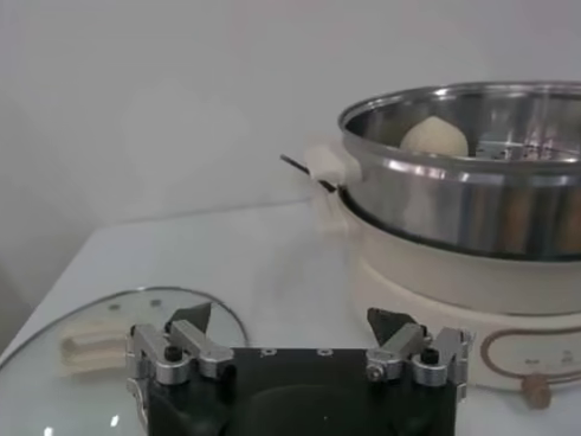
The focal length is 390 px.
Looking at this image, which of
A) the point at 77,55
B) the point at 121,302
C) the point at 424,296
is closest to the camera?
the point at 424,296

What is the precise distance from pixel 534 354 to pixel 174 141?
1.856 feet

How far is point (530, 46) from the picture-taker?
2.084 ft

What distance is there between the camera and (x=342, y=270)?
51.9 cm

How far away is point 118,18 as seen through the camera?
22.08 inches

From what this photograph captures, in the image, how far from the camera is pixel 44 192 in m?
0.66

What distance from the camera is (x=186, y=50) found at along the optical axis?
59.0 centimetres

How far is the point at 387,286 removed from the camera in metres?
0.34

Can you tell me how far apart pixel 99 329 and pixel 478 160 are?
1.184 feet

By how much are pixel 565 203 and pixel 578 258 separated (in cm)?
4.3

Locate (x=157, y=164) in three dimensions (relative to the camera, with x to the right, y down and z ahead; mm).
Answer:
(-231, -93, 664)

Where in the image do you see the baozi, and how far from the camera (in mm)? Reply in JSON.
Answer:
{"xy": [433, 136], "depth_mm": 419}

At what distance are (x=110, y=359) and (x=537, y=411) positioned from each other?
1.236ft

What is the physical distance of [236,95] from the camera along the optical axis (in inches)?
24.70

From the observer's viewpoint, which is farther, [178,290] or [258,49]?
[258,49]

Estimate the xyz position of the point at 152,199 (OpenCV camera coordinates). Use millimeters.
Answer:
(-251, -33, 690)

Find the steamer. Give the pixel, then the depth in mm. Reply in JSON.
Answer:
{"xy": [505, 202], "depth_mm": 253}

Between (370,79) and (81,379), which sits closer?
(81,379)

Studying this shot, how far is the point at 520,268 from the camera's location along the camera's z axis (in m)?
0.27
